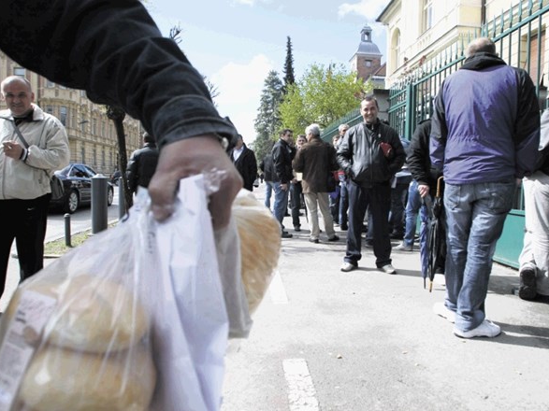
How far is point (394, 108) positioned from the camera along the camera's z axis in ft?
31.4

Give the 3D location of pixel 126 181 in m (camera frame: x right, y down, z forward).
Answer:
(-2.68, -0.43, 8.95)

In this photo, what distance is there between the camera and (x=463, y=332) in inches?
148

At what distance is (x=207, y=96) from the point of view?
102 centimetres

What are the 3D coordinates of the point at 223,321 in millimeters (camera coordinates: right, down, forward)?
(-93, 216, 909)

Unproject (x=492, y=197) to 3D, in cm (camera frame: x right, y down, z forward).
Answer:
(165, -6, 365)

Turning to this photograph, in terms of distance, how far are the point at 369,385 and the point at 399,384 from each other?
0.19 m

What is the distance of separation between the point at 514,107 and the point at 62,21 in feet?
11.4

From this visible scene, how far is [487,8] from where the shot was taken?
21370mm

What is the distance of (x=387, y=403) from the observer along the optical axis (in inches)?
109

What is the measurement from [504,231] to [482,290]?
8.95 ft

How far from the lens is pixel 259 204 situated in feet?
3.99

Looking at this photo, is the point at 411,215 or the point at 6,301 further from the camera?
the point at 411,215

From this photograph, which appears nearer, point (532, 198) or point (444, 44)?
point (532, 198)

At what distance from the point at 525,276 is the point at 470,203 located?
4.85 ft

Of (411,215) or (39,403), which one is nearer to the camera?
(39,403)

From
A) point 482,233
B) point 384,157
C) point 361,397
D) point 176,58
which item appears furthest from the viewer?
point 384,157

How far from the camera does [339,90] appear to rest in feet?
142

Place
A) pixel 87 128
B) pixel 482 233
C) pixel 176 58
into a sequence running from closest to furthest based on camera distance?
pixel 176 58, pixel 482 233, pixel 87 128

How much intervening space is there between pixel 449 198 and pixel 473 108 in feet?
2.38

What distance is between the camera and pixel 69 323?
0.81 m

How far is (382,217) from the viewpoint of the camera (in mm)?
6237

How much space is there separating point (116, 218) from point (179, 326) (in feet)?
46.6
